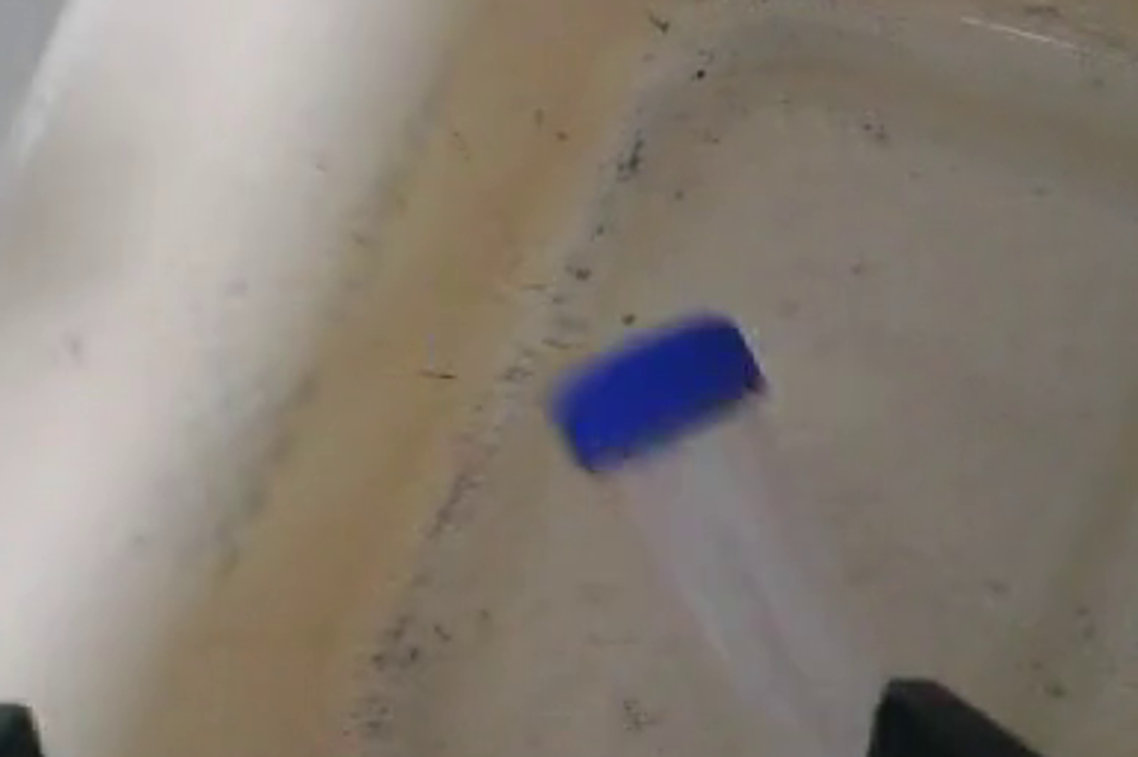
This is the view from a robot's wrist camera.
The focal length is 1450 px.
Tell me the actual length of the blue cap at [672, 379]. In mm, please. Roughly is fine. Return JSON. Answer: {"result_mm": 45}
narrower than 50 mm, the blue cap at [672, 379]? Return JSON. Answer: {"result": true}
